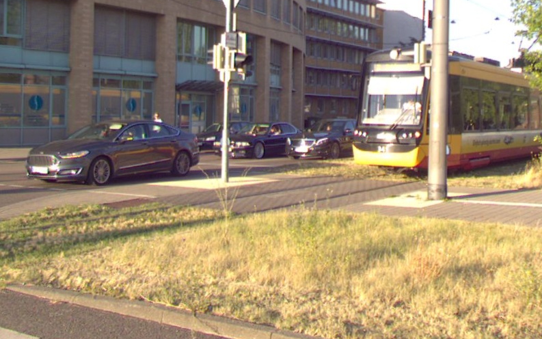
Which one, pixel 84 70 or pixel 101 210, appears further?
pixel 84 70

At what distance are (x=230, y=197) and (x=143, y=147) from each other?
4.35 metres

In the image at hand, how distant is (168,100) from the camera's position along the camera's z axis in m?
37.0

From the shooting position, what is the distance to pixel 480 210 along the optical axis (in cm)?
1049

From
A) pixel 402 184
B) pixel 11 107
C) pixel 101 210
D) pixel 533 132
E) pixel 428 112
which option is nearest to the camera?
pixel 101 210

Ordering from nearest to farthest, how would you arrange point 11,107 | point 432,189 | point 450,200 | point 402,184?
1. point 450,200
2. point 432,189
3. point 402,184
4. point 11,107

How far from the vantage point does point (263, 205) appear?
455 inches

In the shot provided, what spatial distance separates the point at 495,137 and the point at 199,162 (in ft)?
30.2

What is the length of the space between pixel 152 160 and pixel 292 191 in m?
4.32

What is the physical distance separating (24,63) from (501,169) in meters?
21.5

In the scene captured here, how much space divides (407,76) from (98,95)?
20.5 m

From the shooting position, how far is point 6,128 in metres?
31.0

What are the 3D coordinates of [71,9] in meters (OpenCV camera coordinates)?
(-9.64, -7.51, 32.72)

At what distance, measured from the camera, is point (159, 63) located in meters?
37.0

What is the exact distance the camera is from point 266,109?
4697 cm

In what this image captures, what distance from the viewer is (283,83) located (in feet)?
170

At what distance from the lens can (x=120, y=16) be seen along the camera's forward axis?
34921mm

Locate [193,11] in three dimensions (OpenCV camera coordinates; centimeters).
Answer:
(-443, -874, 3833)

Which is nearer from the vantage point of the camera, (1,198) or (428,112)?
(1,198)

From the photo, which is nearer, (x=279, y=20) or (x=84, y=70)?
(x=84, y=70)

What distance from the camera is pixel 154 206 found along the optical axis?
11065 mm

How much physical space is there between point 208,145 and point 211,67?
2441 cm

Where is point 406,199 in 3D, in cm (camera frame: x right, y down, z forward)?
(238, 52, 1201)
